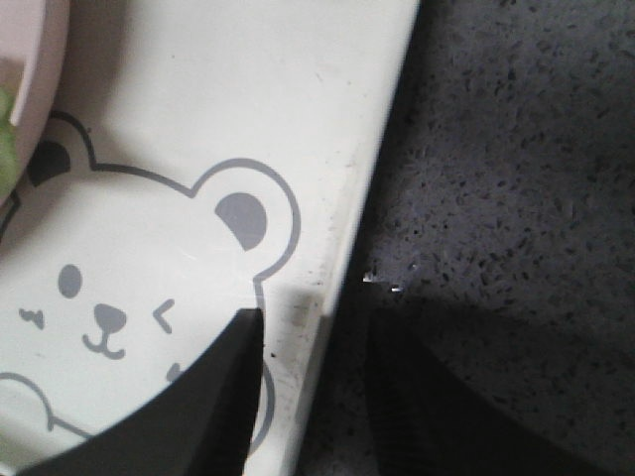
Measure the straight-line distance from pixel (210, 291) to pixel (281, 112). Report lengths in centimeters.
5.5 centimeters
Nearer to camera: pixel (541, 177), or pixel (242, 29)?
pixel (541, 177)
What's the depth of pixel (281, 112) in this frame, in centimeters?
13.7 centimeters
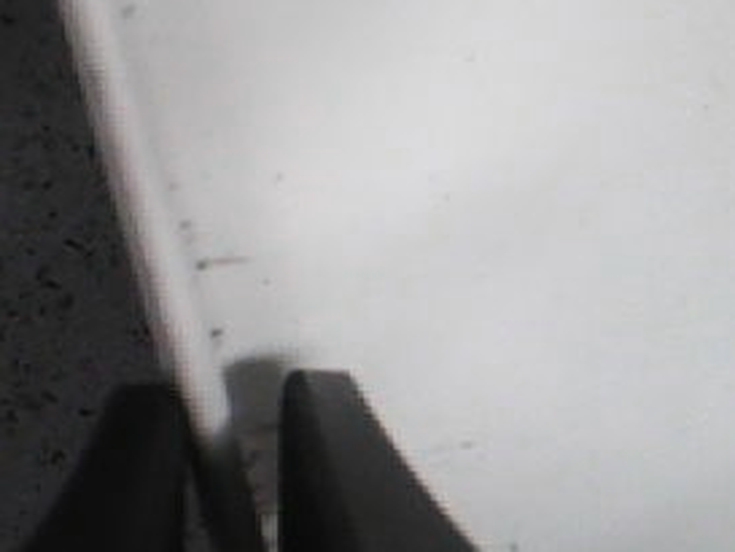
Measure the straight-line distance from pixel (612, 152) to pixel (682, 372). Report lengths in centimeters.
2.7 centimeters
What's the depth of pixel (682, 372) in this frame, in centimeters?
16.2 centimeters
